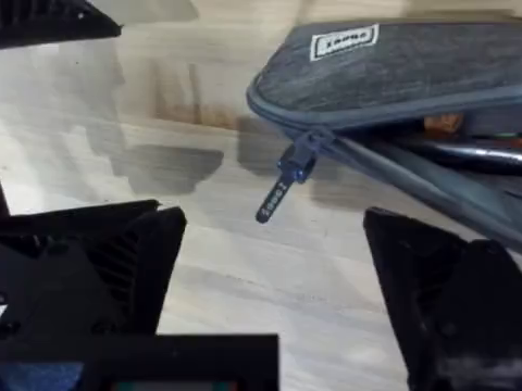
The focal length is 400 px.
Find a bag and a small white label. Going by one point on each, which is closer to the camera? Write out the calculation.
Bag: pixel (358, 77), depth ≈ 18.9 cm
Small white label: pixel (336, 42), depth ≈ 21.4 cm
Compare the depths: 18.9 < 21.4
Answer: bag
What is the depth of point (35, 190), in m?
0.40
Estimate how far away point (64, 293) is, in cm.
12.2
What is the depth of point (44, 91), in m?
0.34
